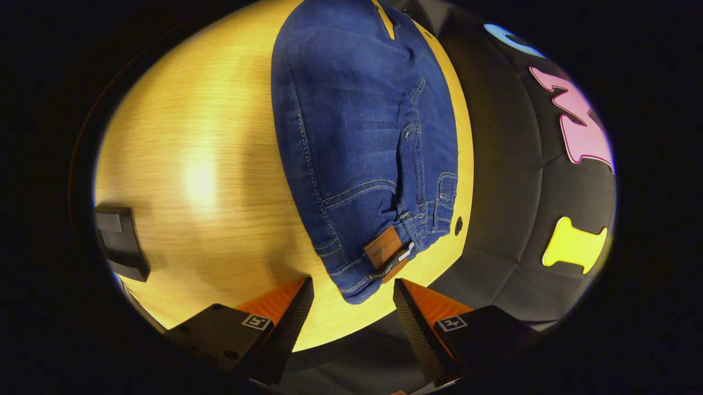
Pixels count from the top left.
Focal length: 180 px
Input: Estimate the camera's range to the point at (484, 288). Answer in cm. No need to be exact.
Output: 40cm
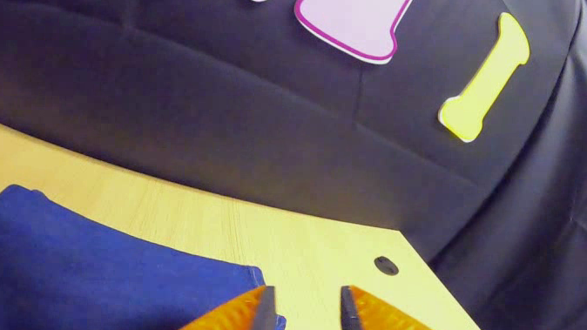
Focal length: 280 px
Input: Estimate the camera's range to the point at (261, 133). Answer in cm. No need to be exact.
Output: 39cm
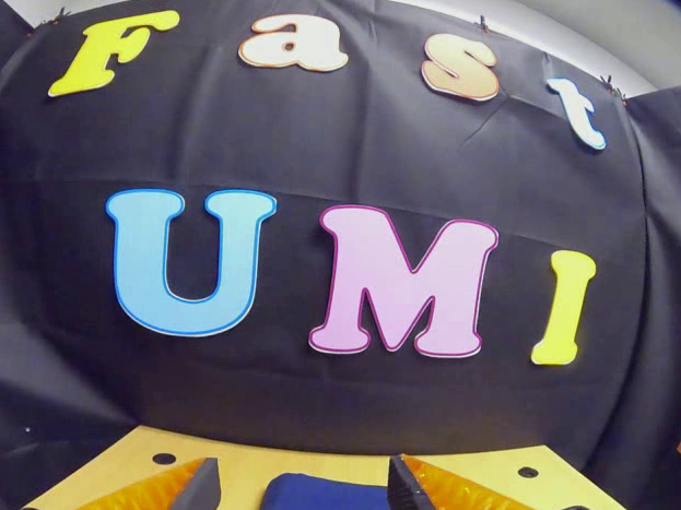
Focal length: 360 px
Input: Estimate the camera's range to the point at (164, 325). Answer in cm. No need to be exact.
Output: 64cm
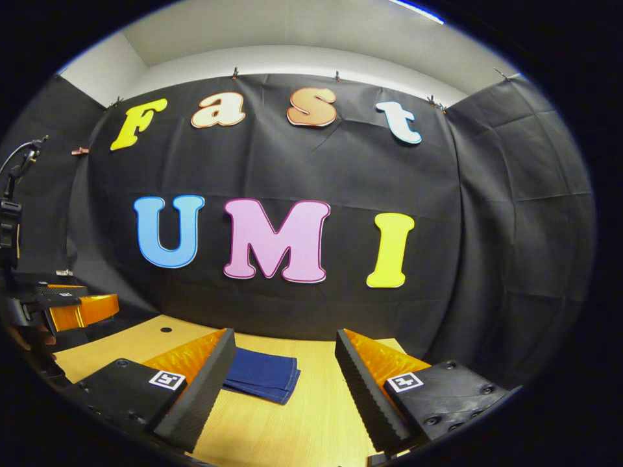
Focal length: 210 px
Input: Estimate the camera's range to the point at (380, 205). Answer in cm. No need to be exact.
Output: 74cm
